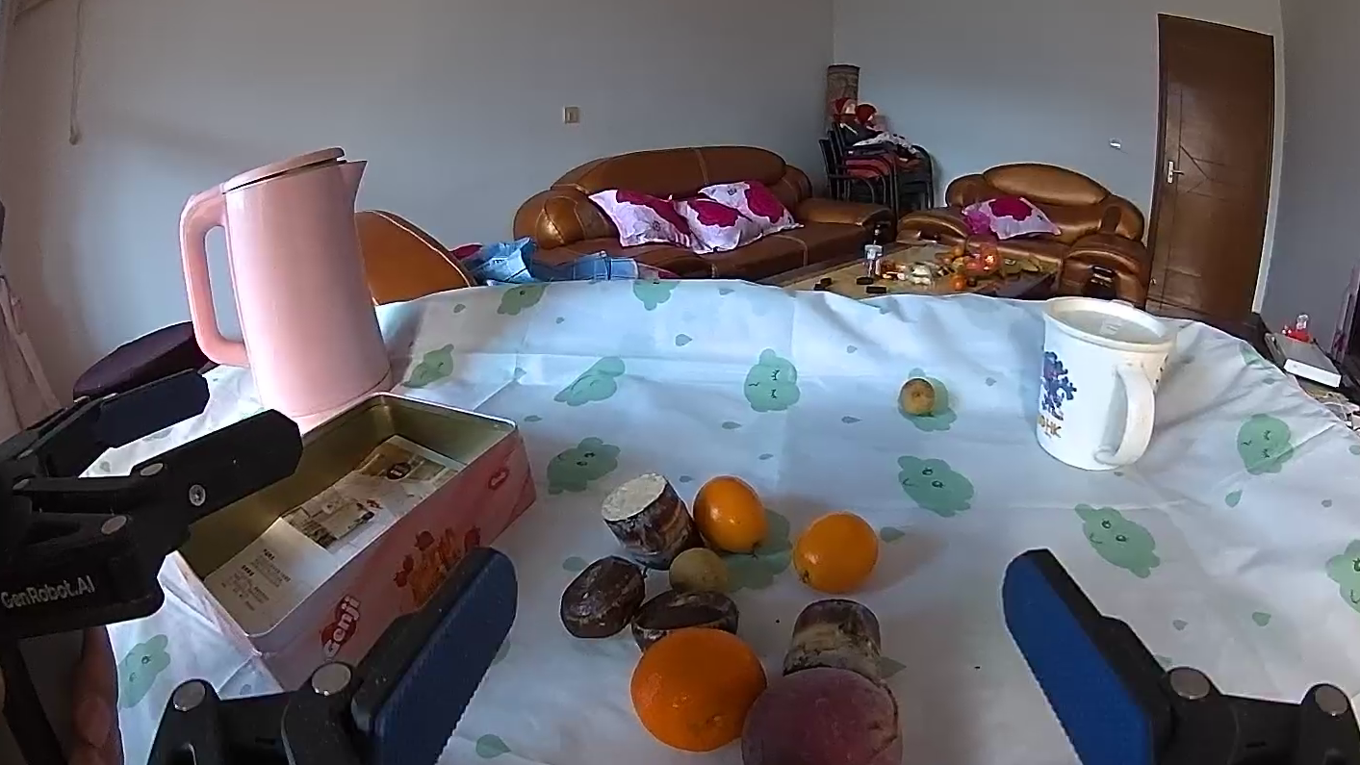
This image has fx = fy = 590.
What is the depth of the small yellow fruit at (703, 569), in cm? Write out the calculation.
Real size ≈ 2.7 cm
Edges: (669, 568), (728, 570)
Size in pixels = √((728 - 669)² + (570 - 568)²) = 59 px
Depth = focal length × real size / size in pixels = 590 × 2.7 / 59 = 27.0 cm
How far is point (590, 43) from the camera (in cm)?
273.2
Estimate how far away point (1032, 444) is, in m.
0.386
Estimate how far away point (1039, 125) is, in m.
3.589
